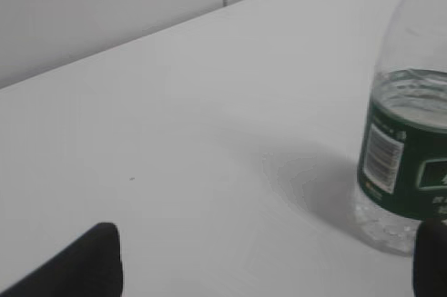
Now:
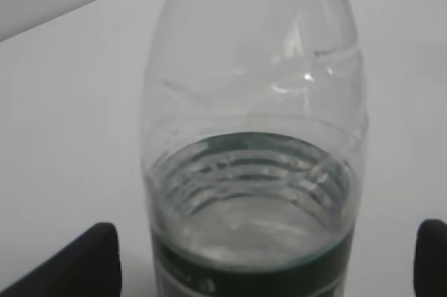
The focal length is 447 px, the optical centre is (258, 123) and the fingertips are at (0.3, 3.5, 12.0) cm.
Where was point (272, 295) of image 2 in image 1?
[437, 149]
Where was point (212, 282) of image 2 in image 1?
[405, 133]
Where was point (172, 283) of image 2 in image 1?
[379, 135]
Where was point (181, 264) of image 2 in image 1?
[389, 122]
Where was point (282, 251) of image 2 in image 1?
out of view
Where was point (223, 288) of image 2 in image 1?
[411, 137]
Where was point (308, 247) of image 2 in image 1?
out of view
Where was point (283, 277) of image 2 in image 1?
out of view
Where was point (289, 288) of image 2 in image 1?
out of view
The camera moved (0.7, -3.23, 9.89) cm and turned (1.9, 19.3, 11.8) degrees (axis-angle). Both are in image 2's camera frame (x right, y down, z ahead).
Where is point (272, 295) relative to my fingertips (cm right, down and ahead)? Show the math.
Same point in image 1: (437, 149)
Lens distortion: small
Without the rotation = (437, 149) rotated by (-1.9, -19.3, -11.8) degrees = (282, 142)
Shift in y = 142 - 295 = -153 px
Pixels from centre = 142 - 123 = 19 px
Depth = (focal length * move down - pixels from centre * move ahead) / shift = (447 * (-3.23) - 19 * 9.89) / (-153) = (-1443.81 - 187.91) / (-153) = -1631.72 / (-153) = 10.7 cm
Right of the camera = (x - centre x) * depth / focal length = (272 - 258) * 10.7 / 447 = 0.3 cm
Down from the camera = (y - centre y) * depth / focal length = (295 - 123) * 10.7 / 447 = 4.1 cm
From the fingertips = (right, down, depth) - fingertips = (0.3, 4.1, 10.7) - (0.3, 3.5, 12.0) = (0.0, 0.6, -1.3) cm
Would the fingertips close on that exact spot? yes
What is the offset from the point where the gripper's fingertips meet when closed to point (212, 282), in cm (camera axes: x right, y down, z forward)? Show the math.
Same point in image 1: (405, 133)
Lens distortion: small
Without the rotation = (405, 133) rotated by (-1.9, -19.3, -11.8) degrees = (251, 133)
Shift in y = 133 - 282 = -149 px
Pixels from centre = 133 - 123 = 10 px
Depth = (focal length * move down - pixels from centre * move ahead) / shift = (447 * (-3.23) - 10 * 9.89) / (-149) = (-1443.81 - 98.9) / (-149) = -1542.71 / (-149) = 10.4 cm
Right of the camera = (x - centre x) * depth / focal length = (212 - 258) * 10.4 / 447 = -1.1 cm
Down from the camera = (y - centre y) * depth / focal length = (282 - 123) * 10.4 / 447 = 3.7 cm
From the fingertips = (right, down, depth) - fingertips = (-1.1, 3.7, 10.4) - (0.3, 3.5, 12.0) = (-1.4, 0.2, -1.6) cm
Would the fingertips close on that exact spot? yes
